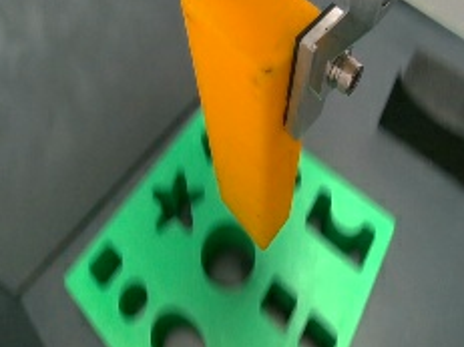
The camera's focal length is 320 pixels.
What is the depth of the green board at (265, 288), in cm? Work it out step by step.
Actual span: about 24.5 cm
Edge pixels: (105, 226), (356, 323)
Span in the image = sqrt((356 - 105)^2 + (323 - 226)^2) = 269 px
Distance from the camera = focal length * actual span / span in the image = 320 * 24.5 / 269 = 29.1 cm
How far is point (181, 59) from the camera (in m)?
0.435
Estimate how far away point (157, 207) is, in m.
0.324
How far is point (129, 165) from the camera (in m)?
0.400
